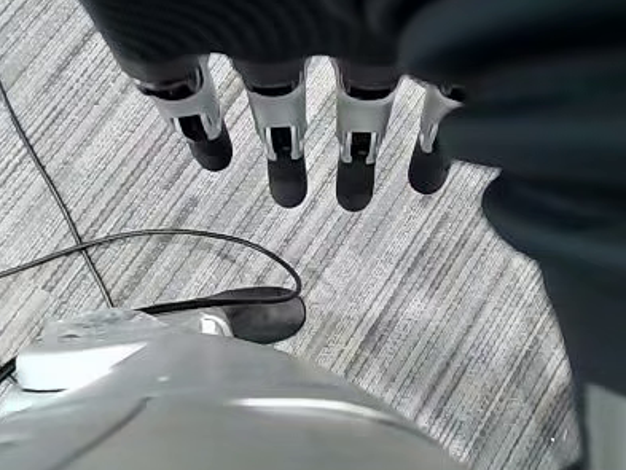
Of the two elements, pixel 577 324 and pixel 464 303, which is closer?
pixel 577 324

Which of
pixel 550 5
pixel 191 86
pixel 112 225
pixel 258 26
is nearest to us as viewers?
pixel 550 5

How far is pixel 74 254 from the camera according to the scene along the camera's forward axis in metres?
0.506

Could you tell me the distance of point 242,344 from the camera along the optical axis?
286mm

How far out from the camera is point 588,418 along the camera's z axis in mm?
76

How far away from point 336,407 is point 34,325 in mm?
448

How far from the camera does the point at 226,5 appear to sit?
0.081 metres

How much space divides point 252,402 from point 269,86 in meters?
0.087

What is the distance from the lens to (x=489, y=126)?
0.062 meters

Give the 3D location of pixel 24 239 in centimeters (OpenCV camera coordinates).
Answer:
(-28.1, 0.6, 50.2)

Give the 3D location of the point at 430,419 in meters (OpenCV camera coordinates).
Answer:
(0.132, 0.207, 0.538)

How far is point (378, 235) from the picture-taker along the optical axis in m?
0.558

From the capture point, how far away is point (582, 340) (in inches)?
2.70

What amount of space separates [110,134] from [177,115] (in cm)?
42.5

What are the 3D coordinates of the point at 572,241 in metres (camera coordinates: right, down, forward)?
(0.033, 0.001, 0.062)

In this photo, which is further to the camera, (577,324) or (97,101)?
(97,101)

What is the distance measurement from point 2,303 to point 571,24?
554 millimetres

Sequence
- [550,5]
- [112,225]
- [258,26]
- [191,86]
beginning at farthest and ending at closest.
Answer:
1. [112,225]
2. [191,86]
3. [258,26]
4. [550,5]

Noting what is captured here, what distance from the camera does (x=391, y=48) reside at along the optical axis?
0.254ft

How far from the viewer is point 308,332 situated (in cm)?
53.1

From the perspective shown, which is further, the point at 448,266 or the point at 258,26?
the point at 448,266

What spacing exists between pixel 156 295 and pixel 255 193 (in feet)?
0.485

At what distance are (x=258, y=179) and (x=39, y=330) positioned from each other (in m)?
0.263
